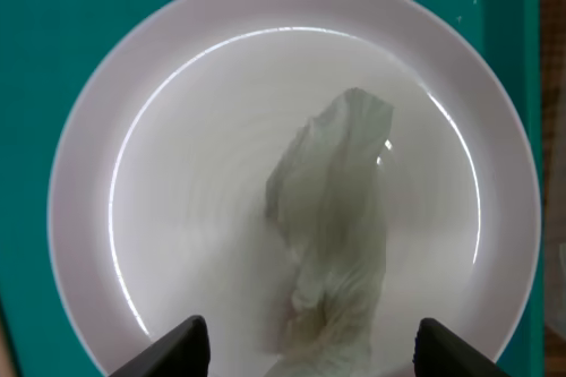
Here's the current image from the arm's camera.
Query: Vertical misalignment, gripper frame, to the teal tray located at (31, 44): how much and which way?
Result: 68 mm up
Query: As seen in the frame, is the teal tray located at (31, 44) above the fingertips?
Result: yes
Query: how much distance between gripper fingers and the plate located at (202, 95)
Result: about 106 mm
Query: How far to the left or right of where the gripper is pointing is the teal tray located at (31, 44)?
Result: 130 mm to the left
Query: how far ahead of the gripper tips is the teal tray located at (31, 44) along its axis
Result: about 111 mm
